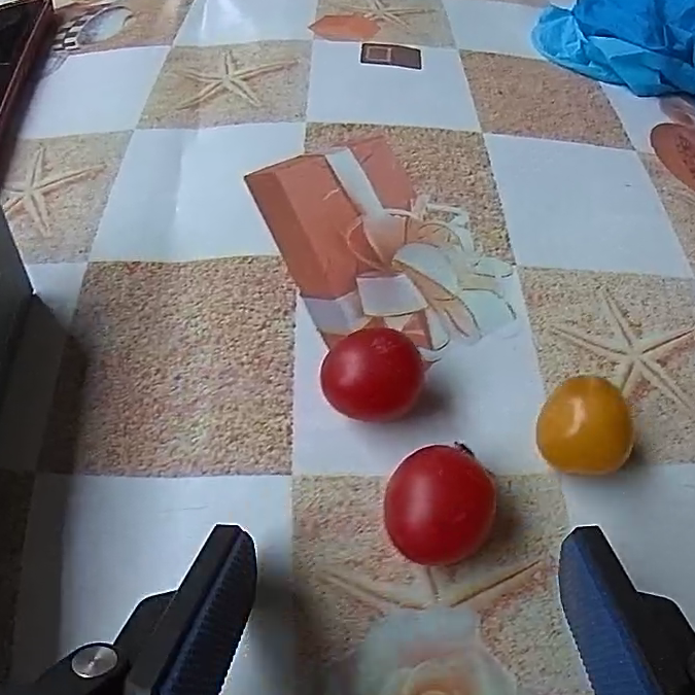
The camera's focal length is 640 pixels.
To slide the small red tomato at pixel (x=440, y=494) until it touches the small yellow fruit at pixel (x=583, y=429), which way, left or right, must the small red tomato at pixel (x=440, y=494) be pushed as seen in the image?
right
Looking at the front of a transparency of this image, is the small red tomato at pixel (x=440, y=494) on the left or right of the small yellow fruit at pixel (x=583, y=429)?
left
